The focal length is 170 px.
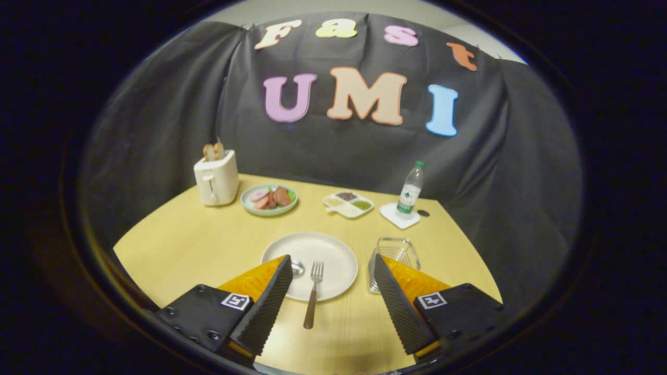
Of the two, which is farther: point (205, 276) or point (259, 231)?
point (259, 231)

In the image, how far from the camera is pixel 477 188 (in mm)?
708

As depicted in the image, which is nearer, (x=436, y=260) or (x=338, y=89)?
(x=436, y=260)

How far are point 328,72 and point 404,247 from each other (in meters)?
0.81

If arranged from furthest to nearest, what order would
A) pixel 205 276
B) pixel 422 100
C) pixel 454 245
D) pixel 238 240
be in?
pixel 422 100 → pixel 454 245 → pixel 238 240 → pixel 205 276

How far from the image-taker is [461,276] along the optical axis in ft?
1.00

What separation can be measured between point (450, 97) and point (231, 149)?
45.93 inches

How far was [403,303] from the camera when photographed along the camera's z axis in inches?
2.70

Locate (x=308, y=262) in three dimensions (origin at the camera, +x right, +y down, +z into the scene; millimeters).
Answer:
(-62, 168, 340)

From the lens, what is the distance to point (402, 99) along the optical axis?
1.931 ft

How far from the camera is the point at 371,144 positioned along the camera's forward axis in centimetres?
70.8

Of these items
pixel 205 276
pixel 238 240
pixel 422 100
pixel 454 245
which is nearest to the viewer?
pixel 205 276

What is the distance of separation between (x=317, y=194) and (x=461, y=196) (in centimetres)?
76.9

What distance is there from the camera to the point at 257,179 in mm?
760

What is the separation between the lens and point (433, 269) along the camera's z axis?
0.34 metres

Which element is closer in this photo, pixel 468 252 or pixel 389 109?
pixel 468 252

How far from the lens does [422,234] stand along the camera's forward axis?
0.48 m

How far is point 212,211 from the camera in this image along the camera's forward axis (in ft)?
1.51

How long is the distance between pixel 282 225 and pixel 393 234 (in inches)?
12.81

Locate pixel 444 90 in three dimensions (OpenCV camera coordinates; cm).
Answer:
(49.3, -54.8, 51.8)

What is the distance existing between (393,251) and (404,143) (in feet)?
1.80

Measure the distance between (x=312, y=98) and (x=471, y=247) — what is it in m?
0.91

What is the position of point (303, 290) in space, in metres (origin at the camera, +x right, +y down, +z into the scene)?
(-0.061, 0.205, 0.266)
